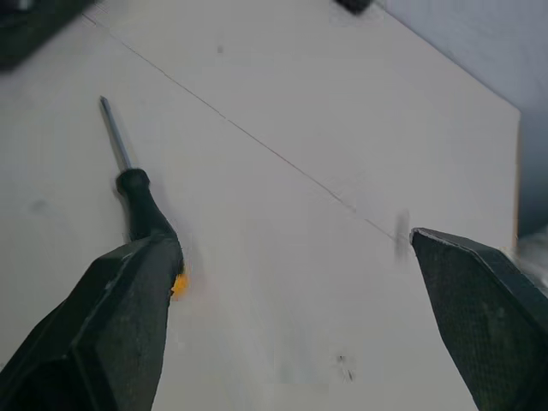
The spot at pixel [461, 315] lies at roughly 75 millimeters from the camera.
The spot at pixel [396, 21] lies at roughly 540 millimeters from the camera.
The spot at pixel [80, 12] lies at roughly 278 millimeters from the camera.
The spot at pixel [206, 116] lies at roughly 287 millimeters from the camera.
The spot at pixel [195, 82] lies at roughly 302 millimeters from the camera.
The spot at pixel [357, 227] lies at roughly 287 millimeters from the camera.
